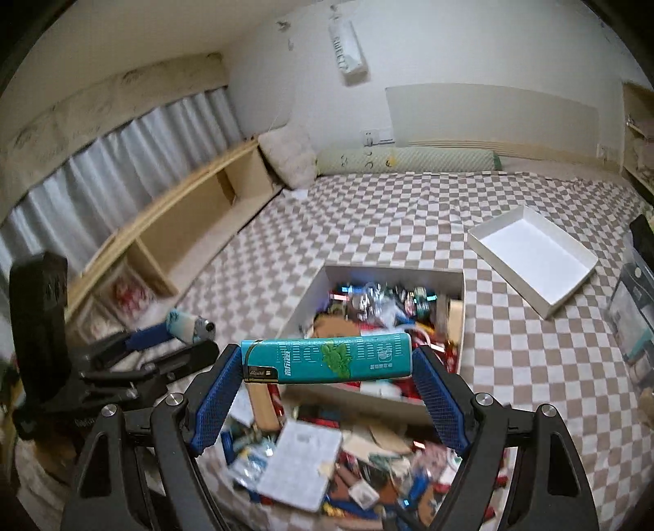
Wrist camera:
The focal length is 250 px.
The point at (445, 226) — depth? ~70.6 centimeters.
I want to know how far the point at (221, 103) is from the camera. ~109.6 centimeters.
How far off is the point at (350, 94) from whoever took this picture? ~100.5 centimeters.
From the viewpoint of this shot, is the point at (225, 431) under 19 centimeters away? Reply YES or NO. NO.
